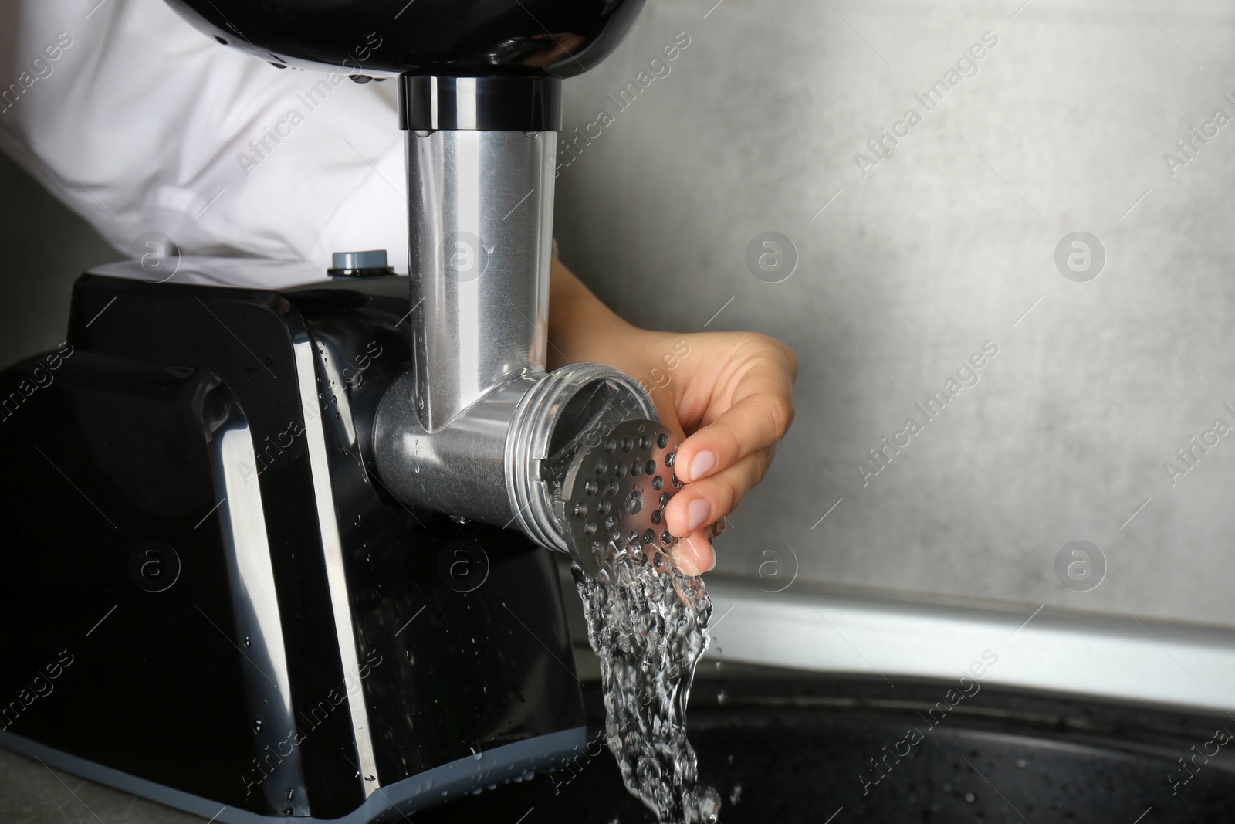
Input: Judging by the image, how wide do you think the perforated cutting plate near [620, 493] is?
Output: Roughly 57 mm.
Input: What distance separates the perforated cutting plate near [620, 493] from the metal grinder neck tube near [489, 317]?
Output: Close to 79 mm.
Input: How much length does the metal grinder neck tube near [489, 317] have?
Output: About 158 mm, I think.
